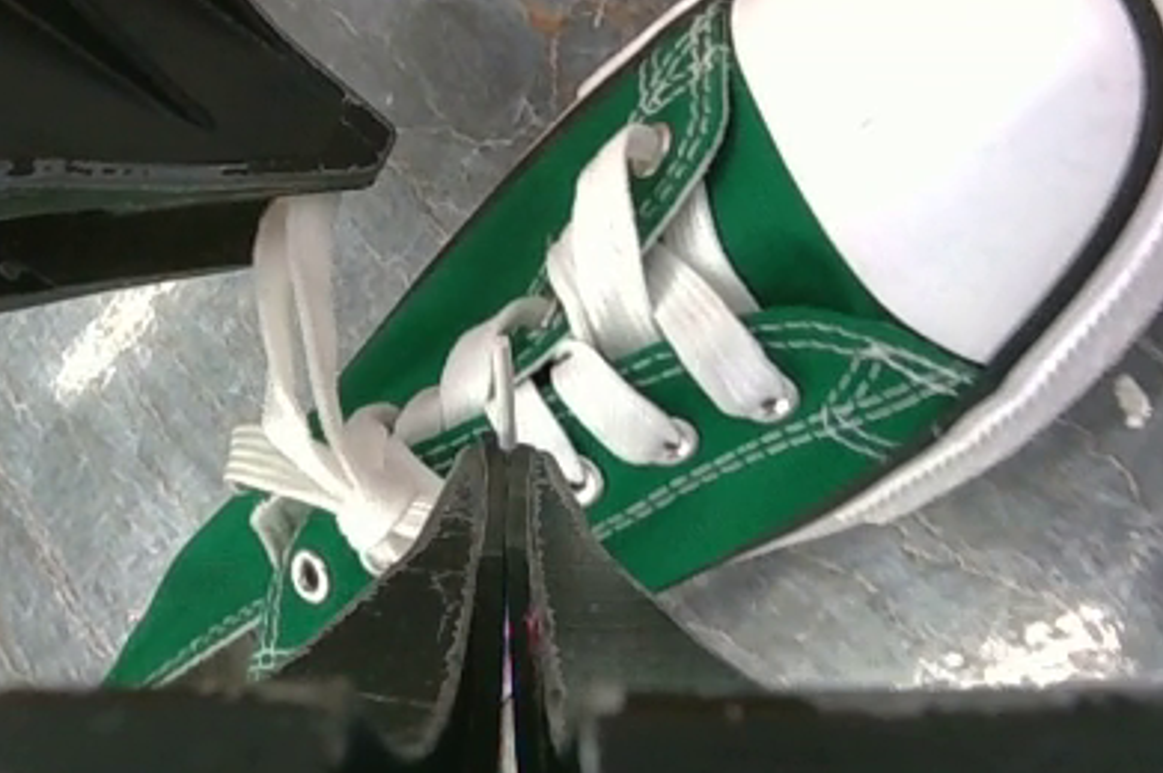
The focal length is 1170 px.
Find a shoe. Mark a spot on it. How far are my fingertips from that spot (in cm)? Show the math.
Where the fingertips would meet: pixel (513, 477), depth ≈ 14.9 cm
Shoe: pixel (861, 215), depth ≈ 16.7 cm
Ahead = object depth − fingertip depth = 16.7 − 14.9 = 1.8 cm
Right of the fingertips ≈ 5.0 cm
Down from the fingertips ≈ -3.5 cm
Distance = √(ahead² + right² + down²) = √(1.8² + 5.0² + (-3.5)²) = 6.4 cm
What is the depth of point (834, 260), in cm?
16.9
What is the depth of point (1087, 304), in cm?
16.0
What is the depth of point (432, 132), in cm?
26.6
